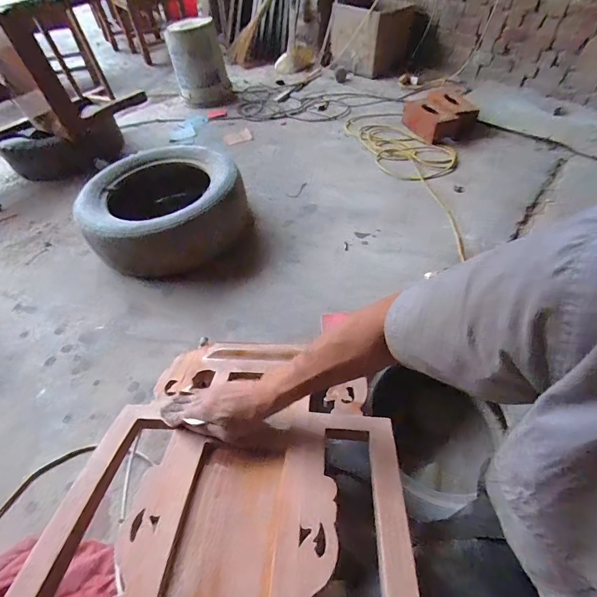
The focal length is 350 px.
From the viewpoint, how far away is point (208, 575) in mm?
393

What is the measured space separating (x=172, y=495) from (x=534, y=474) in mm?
414

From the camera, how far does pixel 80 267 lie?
1112 millimetres

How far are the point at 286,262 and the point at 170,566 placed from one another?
2.559 feet

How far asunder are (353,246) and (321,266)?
5.10 inches

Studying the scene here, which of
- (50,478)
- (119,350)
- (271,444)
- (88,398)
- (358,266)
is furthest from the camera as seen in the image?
(358,266)

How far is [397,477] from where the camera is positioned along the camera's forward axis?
46.5 cm

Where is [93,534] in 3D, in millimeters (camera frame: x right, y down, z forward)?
(-385, 443, 656)

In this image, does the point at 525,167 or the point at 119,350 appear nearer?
the point at 119,350

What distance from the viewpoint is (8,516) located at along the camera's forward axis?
0.662m

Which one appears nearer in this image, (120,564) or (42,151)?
(120,564)

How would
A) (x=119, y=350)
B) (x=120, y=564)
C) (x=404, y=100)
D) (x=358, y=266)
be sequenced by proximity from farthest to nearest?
(x=404, y=100)
(x=358, y=266)
(x=119, y=350)
(x=120, y=564)

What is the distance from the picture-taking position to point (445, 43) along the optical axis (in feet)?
6.763

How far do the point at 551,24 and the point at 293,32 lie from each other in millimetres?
1297

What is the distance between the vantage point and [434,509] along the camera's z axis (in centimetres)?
53.2

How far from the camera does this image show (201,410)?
1.620 ft

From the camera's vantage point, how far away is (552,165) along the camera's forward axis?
128.2 cm

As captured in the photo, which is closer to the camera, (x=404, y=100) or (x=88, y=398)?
(x=88, y=398)

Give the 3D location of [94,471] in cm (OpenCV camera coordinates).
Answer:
(-28.9, 24.5, 49.4)

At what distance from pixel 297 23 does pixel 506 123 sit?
1.309 m

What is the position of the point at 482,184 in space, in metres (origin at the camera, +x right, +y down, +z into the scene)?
(0.650, -0.400, 1.231)

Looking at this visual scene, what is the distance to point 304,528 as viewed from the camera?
412mm

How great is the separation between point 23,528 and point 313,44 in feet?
7.717
